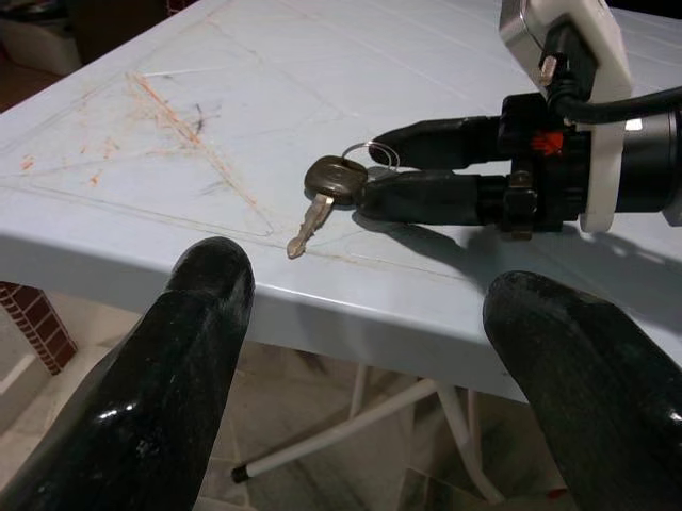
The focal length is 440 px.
Estimate depth: the spot at x=580, y=199. Reply in plain English.
The spot at x=580, y=199 appears at a camera distance of 176mm.

Estimate the true distance between the spot at x=402, y=38 and the spot at x=65, y=212. Reply in plain English.
The 3D distance between the spot at x=402, y=38 and the spot at x=65, y=212 comes to 378mm.

Based on this photo, what's the distance between the spot at x=377, y=39 and the spot at x=439, y=142? Reply in plain English.
The estimated distance from the spot at x=439, y=142 to the spot at x=377, y=39 is 269mm.

